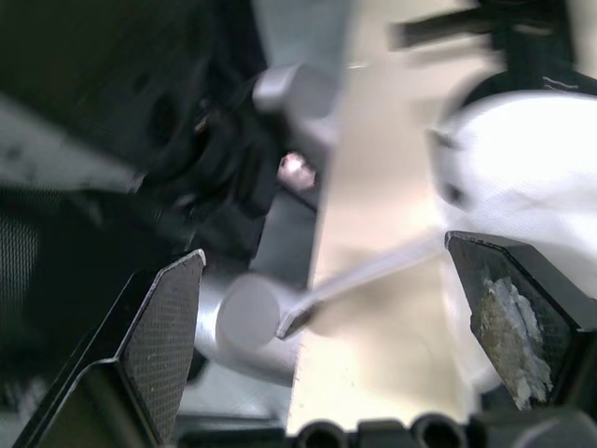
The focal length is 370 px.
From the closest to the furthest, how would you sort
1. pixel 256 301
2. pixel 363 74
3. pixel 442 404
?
pixel 442 404 → pixel 363 74 → pixel 256 301

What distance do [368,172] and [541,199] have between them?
0.12 m

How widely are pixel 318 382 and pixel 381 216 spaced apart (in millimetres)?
90

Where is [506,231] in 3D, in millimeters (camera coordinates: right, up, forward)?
(57, -1, 98)

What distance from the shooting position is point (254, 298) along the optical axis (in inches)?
12.53

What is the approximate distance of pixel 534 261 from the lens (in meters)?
0.07

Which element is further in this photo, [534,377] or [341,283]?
[341,283]

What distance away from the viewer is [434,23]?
22.5cm

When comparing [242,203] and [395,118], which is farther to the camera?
[242,203]

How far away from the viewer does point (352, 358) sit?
0.17 m

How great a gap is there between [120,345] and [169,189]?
240mm

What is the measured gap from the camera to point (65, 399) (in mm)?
56

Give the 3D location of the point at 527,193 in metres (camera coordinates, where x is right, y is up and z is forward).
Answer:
(0.065, 0.010, 0.102)

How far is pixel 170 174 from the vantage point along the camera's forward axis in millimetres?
269

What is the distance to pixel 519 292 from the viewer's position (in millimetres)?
72

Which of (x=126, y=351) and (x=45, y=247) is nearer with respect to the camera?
(x=126, y=351)

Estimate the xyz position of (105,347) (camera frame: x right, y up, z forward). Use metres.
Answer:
(-0.033, -0.020, 0.061)

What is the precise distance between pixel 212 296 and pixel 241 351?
0.05 meters

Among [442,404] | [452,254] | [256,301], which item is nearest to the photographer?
[452,254]

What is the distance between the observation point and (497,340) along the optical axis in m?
0.08

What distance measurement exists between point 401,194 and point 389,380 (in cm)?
9.6

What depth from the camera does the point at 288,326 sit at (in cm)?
17.6

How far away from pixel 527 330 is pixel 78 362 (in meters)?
0.08
